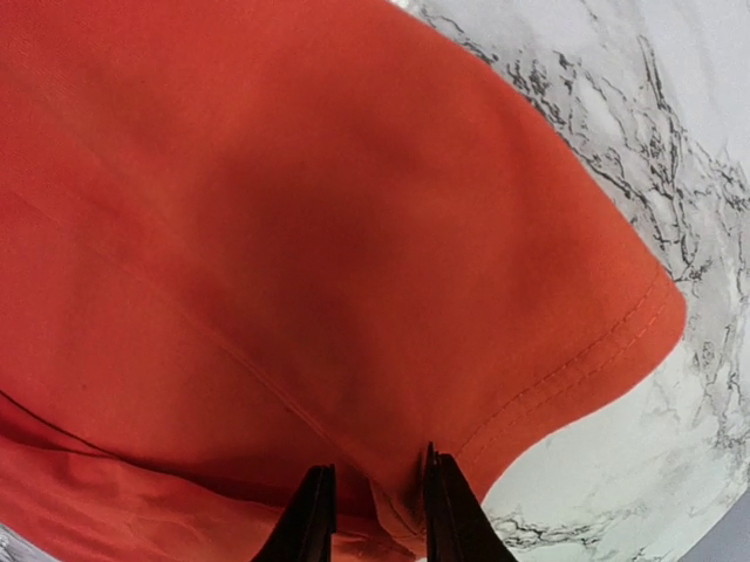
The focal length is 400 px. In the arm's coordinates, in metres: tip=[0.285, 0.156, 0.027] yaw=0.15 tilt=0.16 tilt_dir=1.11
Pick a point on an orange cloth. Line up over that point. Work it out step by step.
Orange cloth: pixel (298, 242)
Going straight down, the gripper lands at: (367, 467)
Error right in the image ≈ -0.013 m
Error up in the image ≈ 0.059 m
Image right, in the arm's axes = (cos(yaw), sin(yaw)) = (cos(0.15), sin(0.15)) = (0.989, 0.149)
Image up, in the arm's axes = (-sin(yaw), cos(yaw)) = (-0.149, 0.989)
Move = error right * image right + error up * image up = -0.013 * (0.989, 0.149) + 0.059 * (-0.149, 0.989) = (-0.022, 0.056) m
New position = tip + move = (0.285, 0.156) + (-0.022, 0.056) = (0.263, 0.212) m
Length of the move = sqrt((-0.022)^2 + 0.056^2) = 0.060 m
Lined up already (within 0.02 m)? 0.060 >= 0.02, so no
